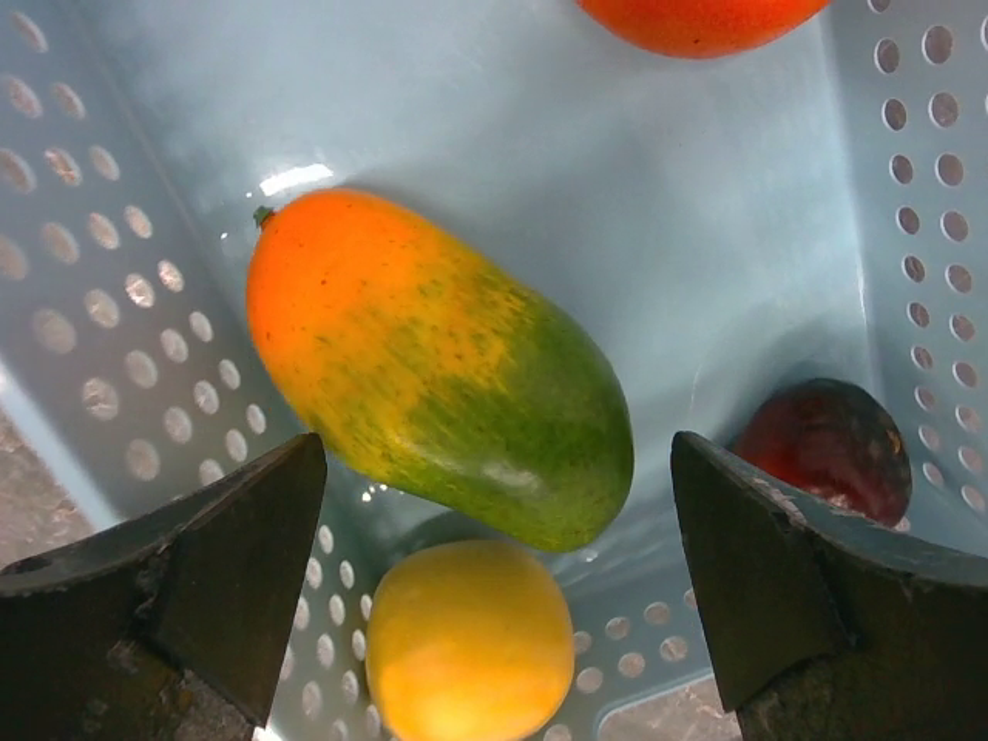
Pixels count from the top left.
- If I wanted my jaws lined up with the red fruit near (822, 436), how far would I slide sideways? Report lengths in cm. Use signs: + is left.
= -9.7
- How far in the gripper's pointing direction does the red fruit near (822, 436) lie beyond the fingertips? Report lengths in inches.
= 0.7
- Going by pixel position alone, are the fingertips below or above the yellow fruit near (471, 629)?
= Above.
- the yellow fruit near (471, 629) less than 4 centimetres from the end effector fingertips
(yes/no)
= No.
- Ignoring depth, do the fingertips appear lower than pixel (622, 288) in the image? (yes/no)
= Yes.
